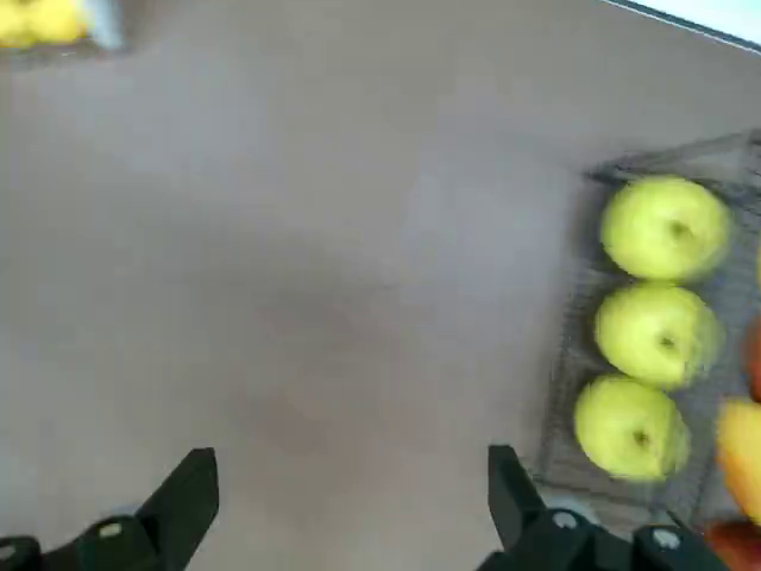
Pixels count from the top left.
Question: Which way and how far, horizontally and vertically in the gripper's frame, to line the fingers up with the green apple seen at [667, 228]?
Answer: right by 11.6 inches, up by 3.1 inches

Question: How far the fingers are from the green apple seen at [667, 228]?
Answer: 17.3 inches

